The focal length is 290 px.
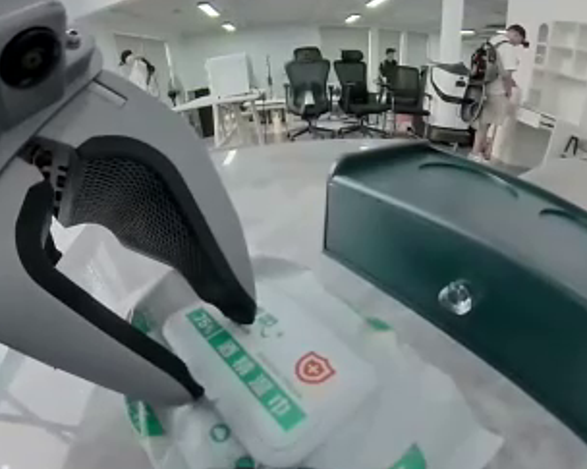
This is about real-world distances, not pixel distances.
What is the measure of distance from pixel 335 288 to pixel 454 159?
0.577 ft

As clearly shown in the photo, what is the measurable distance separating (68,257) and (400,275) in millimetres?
369

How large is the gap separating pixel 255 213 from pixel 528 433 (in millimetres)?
326

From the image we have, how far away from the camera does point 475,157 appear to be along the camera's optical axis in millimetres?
3671

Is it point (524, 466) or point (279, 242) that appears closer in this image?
point (524, 466)

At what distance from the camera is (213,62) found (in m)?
1.971

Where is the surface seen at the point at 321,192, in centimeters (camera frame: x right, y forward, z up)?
(3.7, 39.9, 5.7)

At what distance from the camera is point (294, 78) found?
3637 mm

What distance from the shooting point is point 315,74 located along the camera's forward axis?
11.776 feet

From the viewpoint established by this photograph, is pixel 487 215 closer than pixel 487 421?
No

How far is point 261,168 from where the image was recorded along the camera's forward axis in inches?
20.12

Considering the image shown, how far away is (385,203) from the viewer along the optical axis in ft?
0.633

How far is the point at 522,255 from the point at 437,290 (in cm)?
5.3

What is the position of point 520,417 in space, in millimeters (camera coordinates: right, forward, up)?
(135, 122, -94)

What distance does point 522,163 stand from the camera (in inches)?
138.41

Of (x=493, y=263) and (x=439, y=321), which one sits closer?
(x=493, y=263)

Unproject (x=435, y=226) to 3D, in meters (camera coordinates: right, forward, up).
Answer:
(0.083, 0.167, 0.007)

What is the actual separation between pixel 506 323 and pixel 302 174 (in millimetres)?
369

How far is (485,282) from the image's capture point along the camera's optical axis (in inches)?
5.66

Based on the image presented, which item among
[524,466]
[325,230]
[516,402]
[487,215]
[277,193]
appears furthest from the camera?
[277,193]

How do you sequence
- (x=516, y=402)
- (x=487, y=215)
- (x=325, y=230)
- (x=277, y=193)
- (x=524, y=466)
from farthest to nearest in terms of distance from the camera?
(x=277, y=193)
(x=325, y=230)
(x=487, y=215)
(x=516, y=402)
(x=524, y=466)

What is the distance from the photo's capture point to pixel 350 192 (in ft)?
0.698

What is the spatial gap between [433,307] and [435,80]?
4690 millimetres
